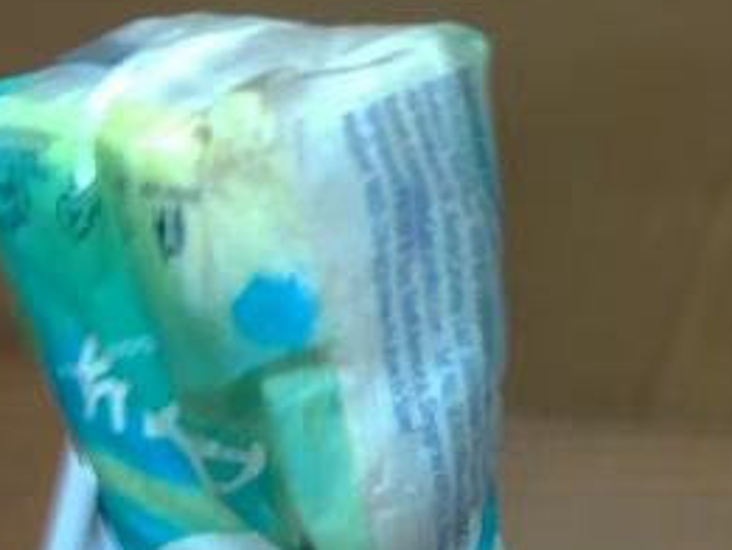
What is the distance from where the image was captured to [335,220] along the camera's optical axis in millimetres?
74

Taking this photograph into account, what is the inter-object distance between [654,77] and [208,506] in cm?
20.0

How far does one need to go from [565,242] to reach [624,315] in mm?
49

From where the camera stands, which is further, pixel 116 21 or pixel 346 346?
pixel 116 21

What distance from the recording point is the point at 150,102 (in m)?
0.078

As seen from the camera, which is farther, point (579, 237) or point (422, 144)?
point (579, 237)

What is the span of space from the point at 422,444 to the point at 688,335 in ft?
0.943

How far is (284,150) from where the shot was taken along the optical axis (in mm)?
71

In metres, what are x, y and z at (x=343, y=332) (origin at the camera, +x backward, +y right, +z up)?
(-0.076, -0.002, -0.005)

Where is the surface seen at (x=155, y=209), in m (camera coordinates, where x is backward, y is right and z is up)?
(-0.074, -0.017, 0.005)

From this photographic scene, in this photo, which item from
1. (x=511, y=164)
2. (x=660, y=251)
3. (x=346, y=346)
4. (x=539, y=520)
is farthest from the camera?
(x=539, y=520)

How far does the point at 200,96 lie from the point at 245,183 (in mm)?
11

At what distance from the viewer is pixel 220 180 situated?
0.230 ft

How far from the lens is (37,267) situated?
8.8 centimetres

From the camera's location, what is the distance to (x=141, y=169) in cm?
7.4

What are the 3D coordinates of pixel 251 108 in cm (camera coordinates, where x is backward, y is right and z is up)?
(-7.1, -0.9, 1.3)

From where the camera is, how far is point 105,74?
0.085 metres

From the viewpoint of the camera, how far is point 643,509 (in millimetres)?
338

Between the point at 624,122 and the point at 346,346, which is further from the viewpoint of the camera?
the point at 624,122

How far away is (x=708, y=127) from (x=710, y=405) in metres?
0.144

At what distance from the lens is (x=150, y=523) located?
0.315 feet

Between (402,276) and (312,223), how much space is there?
11mm

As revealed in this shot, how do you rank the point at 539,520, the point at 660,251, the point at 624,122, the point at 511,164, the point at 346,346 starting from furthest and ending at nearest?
the point at 539,520, the point at 660,251, the point at 511,164, the point at 624,122, the point at 346,346
